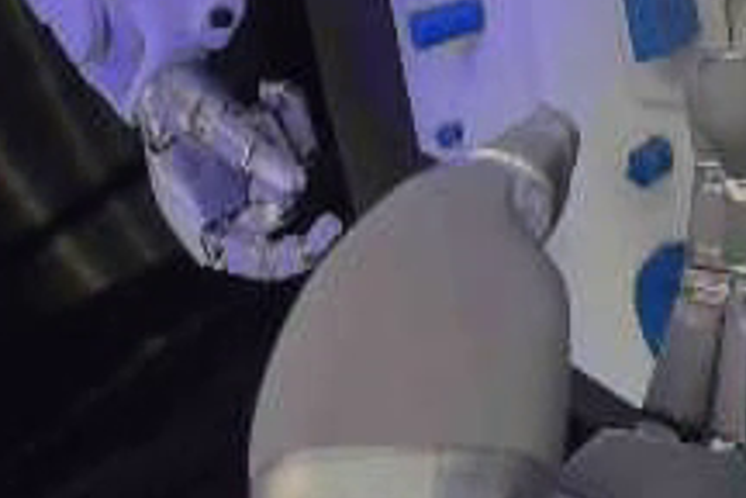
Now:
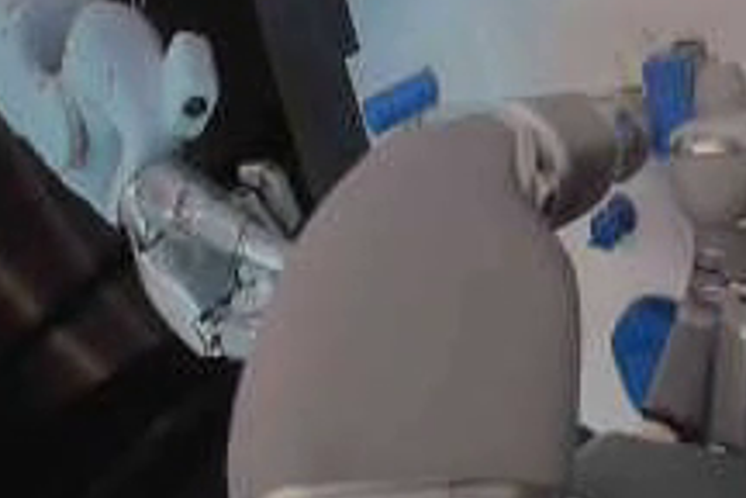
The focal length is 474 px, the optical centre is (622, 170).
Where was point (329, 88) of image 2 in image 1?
[364, 12]
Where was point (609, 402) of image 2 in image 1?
[620, 353]
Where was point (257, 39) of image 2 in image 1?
out of view
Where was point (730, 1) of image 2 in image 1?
out of view
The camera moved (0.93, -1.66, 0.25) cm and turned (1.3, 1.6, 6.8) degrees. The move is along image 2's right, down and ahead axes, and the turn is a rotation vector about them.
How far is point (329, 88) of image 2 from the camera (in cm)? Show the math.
Match in image 1: (364, 12)
Lens distortion: too large to triangulate
Depth ≈ 38.9 cm
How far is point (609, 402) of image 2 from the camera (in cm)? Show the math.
Match in image 1: (620, 353)
Lens distortion: too large to triangulate
Depth ≈ 25.8 cm
